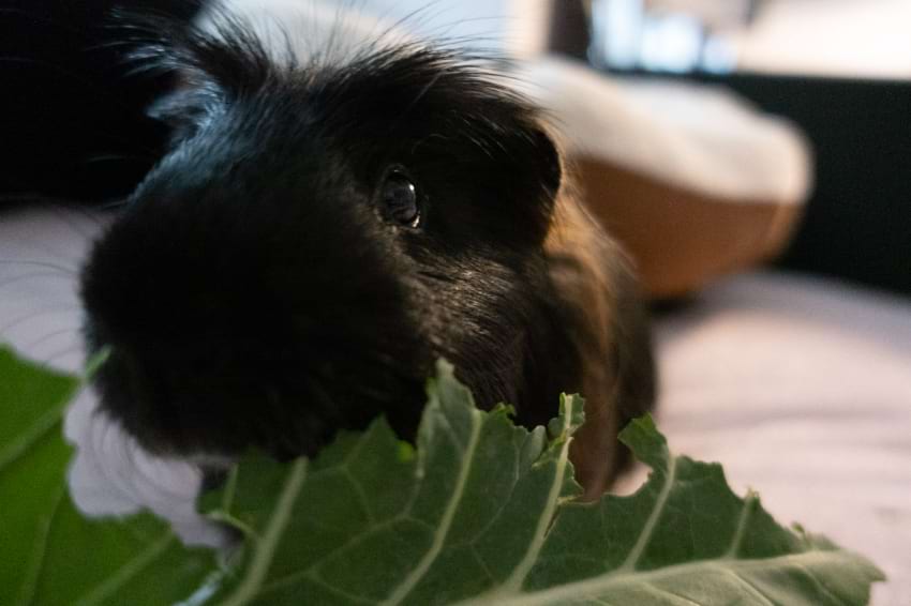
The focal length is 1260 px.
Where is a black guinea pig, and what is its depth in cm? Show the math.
Position in the image: (352, 255)
Edges: (111, 225), (635, 293)
Span in the image = sqrt((635 - 111)^2 + (293 - 225)^2) = 528 px
Real span ≈ 12.0 cm
Depth = focal length * real span / span in the image = 1260 * 12.0 / 528 = 28.6 cm
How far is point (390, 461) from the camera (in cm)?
24.2
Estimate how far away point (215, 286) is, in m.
0.249
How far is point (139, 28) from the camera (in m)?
0.325
